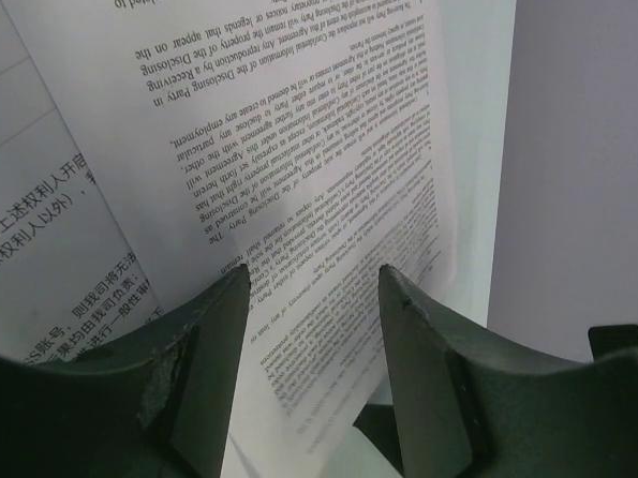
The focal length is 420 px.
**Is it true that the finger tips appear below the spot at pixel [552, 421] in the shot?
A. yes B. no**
B.

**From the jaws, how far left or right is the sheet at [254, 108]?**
0.017 metres to the left

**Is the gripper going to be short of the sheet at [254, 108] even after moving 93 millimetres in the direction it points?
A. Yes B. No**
B.

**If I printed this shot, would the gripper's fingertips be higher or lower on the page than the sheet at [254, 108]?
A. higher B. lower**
B.

